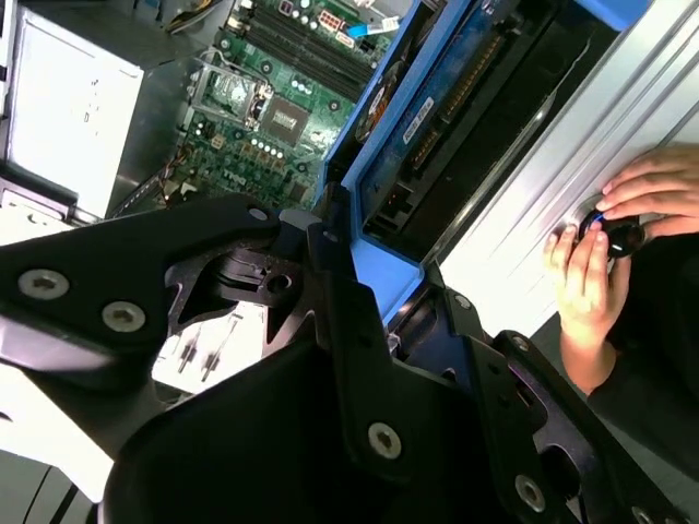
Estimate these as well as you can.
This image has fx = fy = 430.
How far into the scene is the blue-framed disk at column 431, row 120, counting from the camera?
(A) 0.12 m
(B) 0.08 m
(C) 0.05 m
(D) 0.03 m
(A)
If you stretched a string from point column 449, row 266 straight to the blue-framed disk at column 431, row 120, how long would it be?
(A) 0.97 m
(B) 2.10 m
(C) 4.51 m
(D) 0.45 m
(D)
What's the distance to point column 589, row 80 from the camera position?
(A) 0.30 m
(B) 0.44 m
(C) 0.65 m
(B)
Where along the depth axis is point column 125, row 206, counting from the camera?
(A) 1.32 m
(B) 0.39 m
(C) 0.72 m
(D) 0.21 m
(B)
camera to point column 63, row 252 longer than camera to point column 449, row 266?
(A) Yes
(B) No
(B)
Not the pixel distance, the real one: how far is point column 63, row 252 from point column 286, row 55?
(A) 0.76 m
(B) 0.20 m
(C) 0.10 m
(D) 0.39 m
(D)
